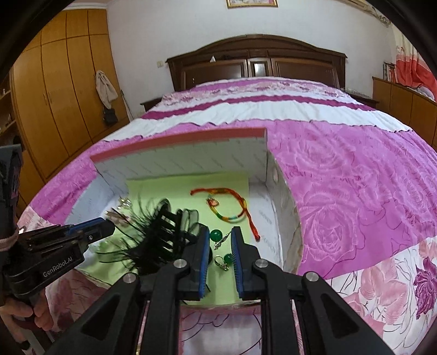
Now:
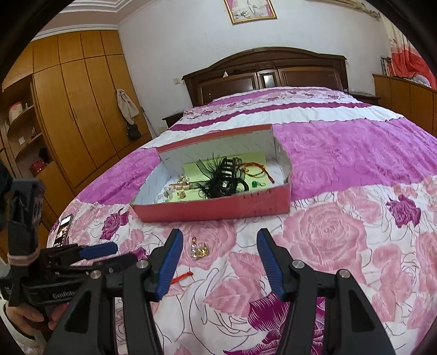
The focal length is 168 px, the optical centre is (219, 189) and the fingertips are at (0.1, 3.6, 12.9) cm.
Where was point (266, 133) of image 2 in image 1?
[255, 143]
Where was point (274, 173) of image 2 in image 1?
[262, 218]
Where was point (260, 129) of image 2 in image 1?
[244, 135]
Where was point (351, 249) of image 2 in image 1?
out of view
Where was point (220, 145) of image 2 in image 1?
[175, 157]
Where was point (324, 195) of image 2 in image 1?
[342, 280]
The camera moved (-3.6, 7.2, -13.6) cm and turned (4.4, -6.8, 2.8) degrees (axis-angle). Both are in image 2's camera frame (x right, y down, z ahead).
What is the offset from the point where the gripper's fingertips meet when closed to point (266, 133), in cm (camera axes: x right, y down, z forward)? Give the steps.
Match in image 1: (255, 143)
Lens distortion: too large to triangulate
Estimated depth ≈ 30.8 cm
Right of the camera ≈ 9.4 cm
Down from the camera ≈ -11.1 cm
From the fingertips = (right, down, depth) - fingertips = (9.4, -11.1, 30.8) - (0.1, 3.6, 12.9) = (9.3, -14.7, 17.9) cm
If I closed now, would that point be between the fingertips? no
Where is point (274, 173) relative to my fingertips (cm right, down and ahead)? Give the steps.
Match in image 1: (262, 218)
Lens distortion: small
Corrected for the turn = (262, 218) rotated by (-4.4, 6.8, -2.8) degrees = (287, 230)
Parallax in y = 230 - 173 = 57 px
Pixels from centre = 230 - 189 = 41 px
Depth = (focal length × move down - pixels from centre × move ahead) / parallax = (168 × 7.2 - 41 × (-13.6)) / 57 = (1209.6 - (-557.6)) / 57 = 1767.2 / 57 = 31.0 cm
Right of the camera ≈ 10.8 cm
Down from the camera ≈ -3.1 cm
From the fingertips = (right, down, depth) - fingertips = (10.8, -3.1, 31.0) - (0.1, 3.6, 12.9) = (10.7, -6.7, 18.1) cm
If I closed now, would that point be between the fingertips? no
